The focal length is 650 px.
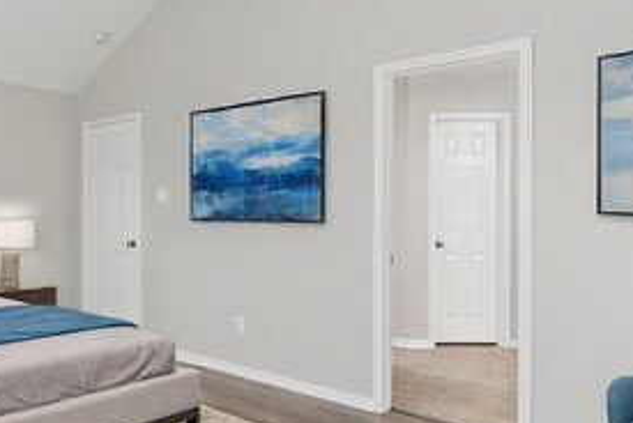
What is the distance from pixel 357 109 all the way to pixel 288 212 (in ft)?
2.73

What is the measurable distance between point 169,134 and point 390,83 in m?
1.97

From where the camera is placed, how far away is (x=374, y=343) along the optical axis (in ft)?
13.5

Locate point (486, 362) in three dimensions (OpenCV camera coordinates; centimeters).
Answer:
(133, 122, 561)

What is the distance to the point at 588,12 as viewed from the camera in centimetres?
340

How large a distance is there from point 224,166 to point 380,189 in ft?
4.22

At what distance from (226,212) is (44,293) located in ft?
6.16

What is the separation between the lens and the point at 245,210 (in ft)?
15.4

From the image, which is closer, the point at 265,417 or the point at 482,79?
the point at 265,417

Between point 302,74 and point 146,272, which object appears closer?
point 302,74

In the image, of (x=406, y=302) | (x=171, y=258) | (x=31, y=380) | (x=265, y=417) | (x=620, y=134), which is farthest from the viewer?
(x=406, y=302)

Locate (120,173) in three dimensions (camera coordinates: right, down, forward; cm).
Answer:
(-178, -34, 570)

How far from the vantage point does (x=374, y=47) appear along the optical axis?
4.13m

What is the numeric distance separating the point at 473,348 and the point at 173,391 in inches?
141

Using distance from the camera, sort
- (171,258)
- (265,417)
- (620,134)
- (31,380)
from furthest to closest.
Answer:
(171,258) → (265,417) → (620,134) → (31,380)

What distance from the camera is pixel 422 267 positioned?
20.4ft

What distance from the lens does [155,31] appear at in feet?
17.5

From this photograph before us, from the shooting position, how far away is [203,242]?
5.00 m

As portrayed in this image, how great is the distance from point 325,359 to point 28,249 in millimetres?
2981

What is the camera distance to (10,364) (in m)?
2.61

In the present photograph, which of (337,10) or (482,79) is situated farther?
(482,79)

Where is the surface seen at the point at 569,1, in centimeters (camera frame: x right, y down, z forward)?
(120, -103, 345)

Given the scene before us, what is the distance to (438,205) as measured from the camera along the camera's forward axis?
6353 millimetres
